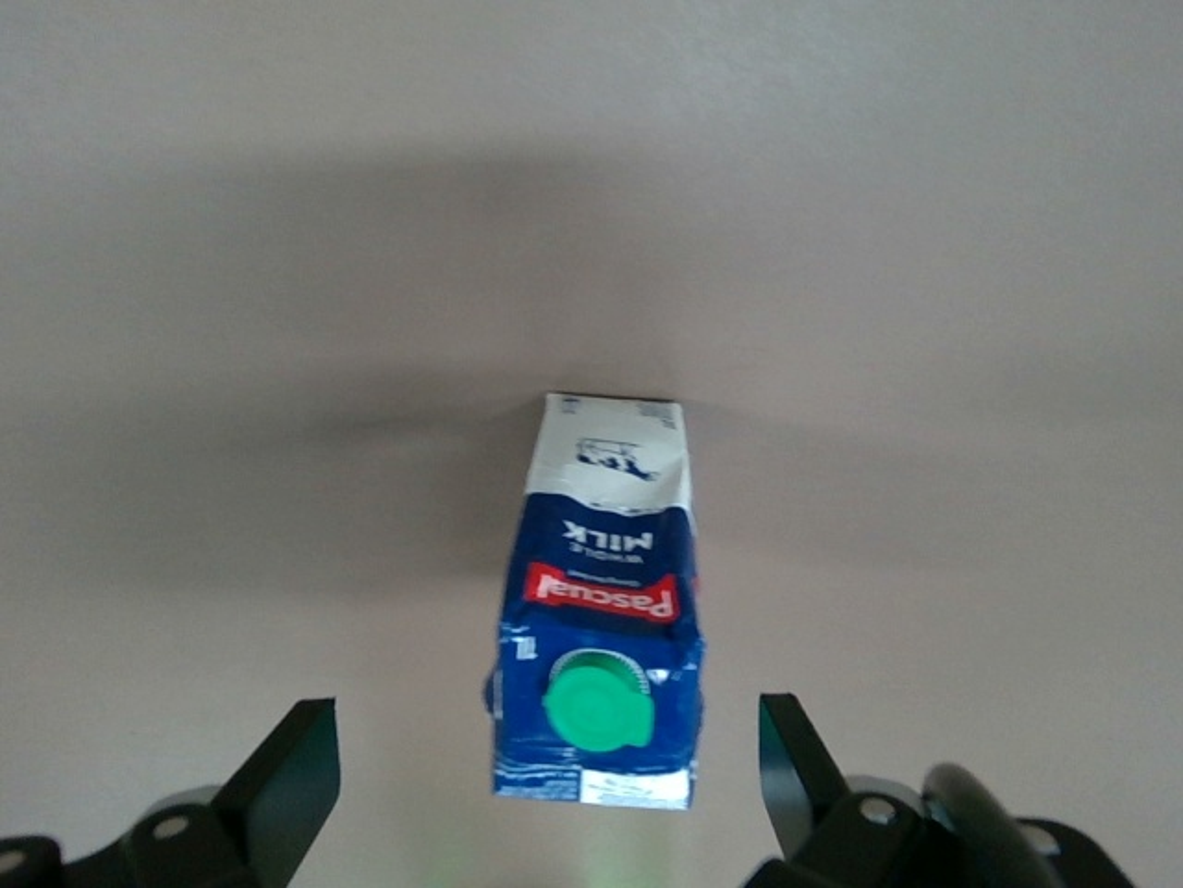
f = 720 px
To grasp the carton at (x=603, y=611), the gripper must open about 6.9 cm.
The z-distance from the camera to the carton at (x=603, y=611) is 24.9 cm.
